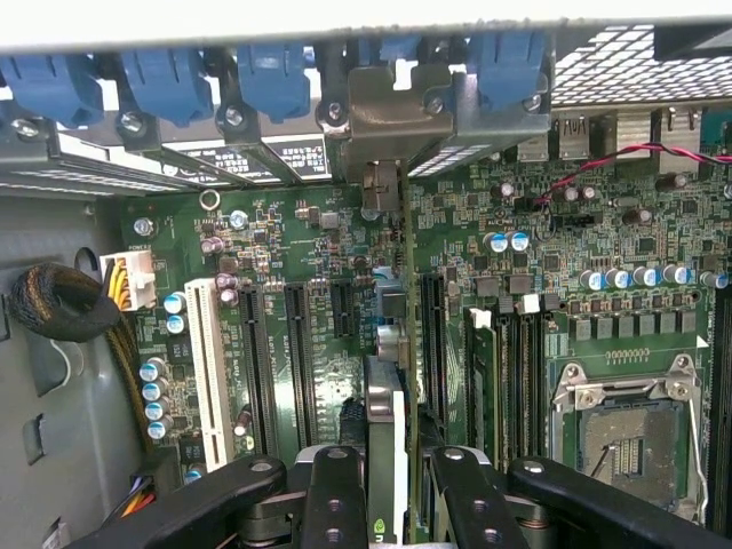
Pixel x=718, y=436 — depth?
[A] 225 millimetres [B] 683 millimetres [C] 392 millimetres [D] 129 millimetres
[A] 225 millimetres
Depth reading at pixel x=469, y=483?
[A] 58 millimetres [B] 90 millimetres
[B] 90 millimetres
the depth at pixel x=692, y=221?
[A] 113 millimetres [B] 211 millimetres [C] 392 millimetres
[B] 211 millimetres
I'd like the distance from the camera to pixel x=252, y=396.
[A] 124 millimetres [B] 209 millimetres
[B] 209 millimetres
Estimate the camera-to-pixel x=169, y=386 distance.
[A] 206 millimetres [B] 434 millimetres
[A] 206 millimetres
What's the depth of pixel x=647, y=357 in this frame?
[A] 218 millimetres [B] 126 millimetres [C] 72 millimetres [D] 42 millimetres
[A] 218 millimetres
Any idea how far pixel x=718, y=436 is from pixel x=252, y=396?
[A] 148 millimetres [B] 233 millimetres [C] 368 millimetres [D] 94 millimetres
[B] 233 millimetres
